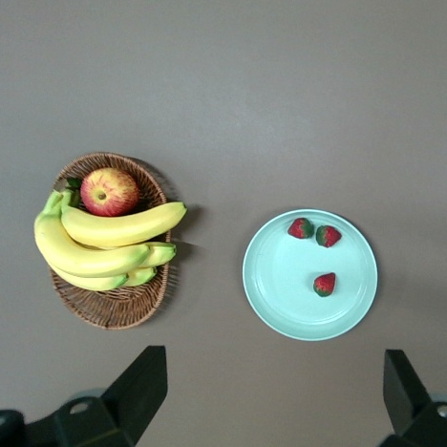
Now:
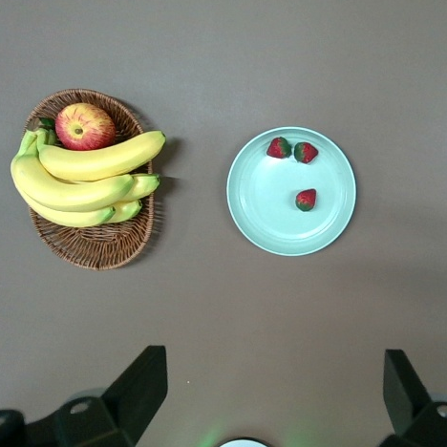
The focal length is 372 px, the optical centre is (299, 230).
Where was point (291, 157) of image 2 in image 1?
[313, 238]
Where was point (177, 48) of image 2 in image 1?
[208, 119]
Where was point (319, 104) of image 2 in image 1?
[347, 187]
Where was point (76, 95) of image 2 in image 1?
[105, 158]
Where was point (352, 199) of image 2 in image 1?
[374, 287]
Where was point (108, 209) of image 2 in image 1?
[122, 276]
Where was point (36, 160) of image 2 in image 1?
[58, 222]
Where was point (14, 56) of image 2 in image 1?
[55, 115]
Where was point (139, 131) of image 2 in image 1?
[162, 198]
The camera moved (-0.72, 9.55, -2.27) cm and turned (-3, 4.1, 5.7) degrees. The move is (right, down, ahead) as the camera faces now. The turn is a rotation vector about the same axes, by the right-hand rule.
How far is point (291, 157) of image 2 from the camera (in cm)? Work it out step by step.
In image 1: (313, 238)
Lens distortion: small
Corrected for the turn = (313, 238) rotated by (3, -4.1, -5.7) degrees = (286, 218)
Disparity in y = 218 - 157 = 61 px
Pixels from centre = 218 - 230 = -12 px
Depth = (focal length * move down - pixels from centre * move ahead) / disparity = (372 * 9.55 - (-12) * (-2.27)) / 61 = (3552.6 - 27.24) / 61 = 3525.36 / 61 = 57.8 cm
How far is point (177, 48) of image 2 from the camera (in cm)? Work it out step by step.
In image 1: (208, 119)
Lens distortion: small
Corrected for the turn = (208, 119) rotated by (3, -4.1, -5.7) degrees = (165, 106)
Disparity in y = 106 - 48 = 58 px
Pixels from centre = 106 - 230 = -124 px
Depth = (focal length * move down - pixels from centre * move ahead) / disparity = (372 * 9.55 - (-124) * (-2.27)) / 58 = (3552.6 - 281.48) / 58 = 3271.12 / 58 = 56.4 cm
